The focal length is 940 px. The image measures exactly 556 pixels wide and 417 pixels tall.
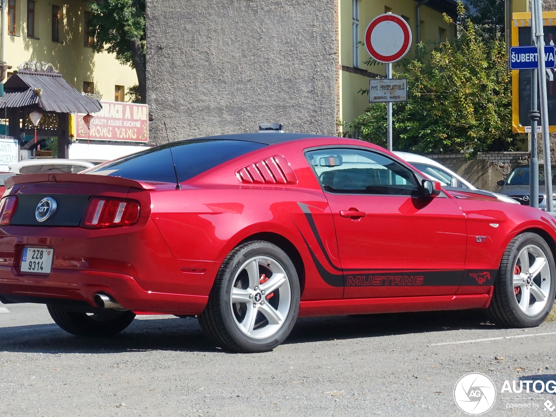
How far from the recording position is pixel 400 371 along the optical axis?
539 centimetres

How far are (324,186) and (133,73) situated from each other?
162 ft

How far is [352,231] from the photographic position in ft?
21.1

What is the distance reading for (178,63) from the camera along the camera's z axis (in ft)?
103

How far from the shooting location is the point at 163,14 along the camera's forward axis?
31765 mm

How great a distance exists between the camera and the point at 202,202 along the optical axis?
5.77 metres

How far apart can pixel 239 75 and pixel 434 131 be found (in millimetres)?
6647

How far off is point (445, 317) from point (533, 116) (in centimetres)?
498

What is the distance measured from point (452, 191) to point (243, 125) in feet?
76.2

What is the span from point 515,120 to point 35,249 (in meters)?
21.8

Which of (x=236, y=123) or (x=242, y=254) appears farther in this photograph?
(x=236, y=123)

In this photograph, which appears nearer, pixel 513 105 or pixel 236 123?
pixel 513 105

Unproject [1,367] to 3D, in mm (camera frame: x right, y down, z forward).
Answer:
(-1620, 930, 5508)

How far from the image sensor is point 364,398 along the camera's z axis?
185 inches

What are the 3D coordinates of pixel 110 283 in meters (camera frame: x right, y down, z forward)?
(-1.00, 0.44, 5.60)

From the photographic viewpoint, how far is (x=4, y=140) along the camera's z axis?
30171mm

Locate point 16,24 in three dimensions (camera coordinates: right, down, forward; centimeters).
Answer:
(-1250, -879, 4487)

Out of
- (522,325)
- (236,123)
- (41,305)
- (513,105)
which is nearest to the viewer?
(522,325)

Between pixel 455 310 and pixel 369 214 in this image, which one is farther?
pixel 455 310

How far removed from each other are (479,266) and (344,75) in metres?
22.5

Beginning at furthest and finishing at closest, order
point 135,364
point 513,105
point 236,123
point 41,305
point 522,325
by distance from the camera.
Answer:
point 236,123 > point 513,105 > point 41,305 > point 522,325 > point 135,364

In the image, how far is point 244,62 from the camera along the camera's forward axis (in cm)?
3017

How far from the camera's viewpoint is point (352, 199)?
652 cm
